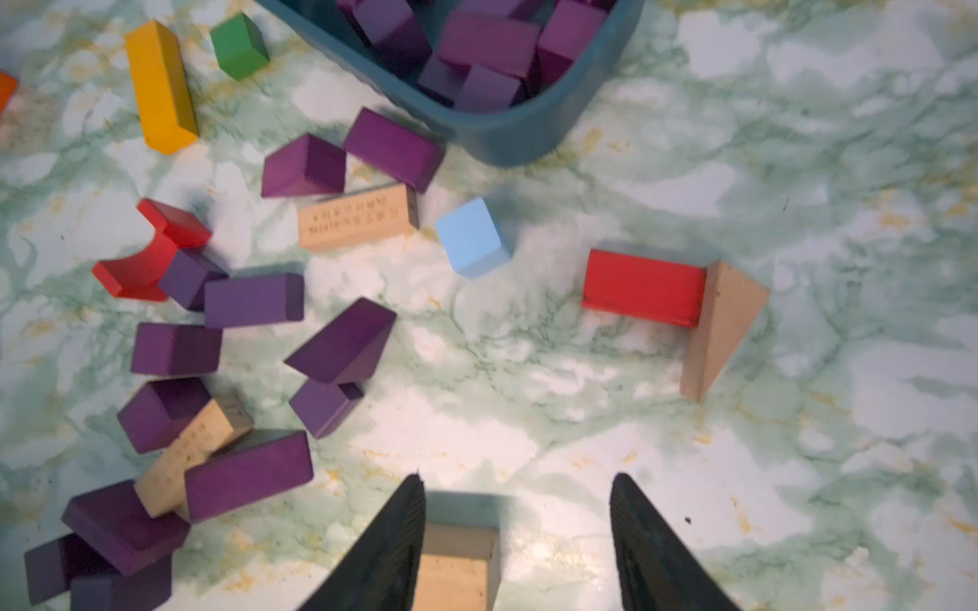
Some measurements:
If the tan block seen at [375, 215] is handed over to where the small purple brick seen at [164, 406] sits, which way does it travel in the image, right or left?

Left

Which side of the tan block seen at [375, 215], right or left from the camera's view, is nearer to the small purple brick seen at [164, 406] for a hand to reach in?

Left

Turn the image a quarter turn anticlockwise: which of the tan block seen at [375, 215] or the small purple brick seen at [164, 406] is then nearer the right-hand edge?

The small purple brick

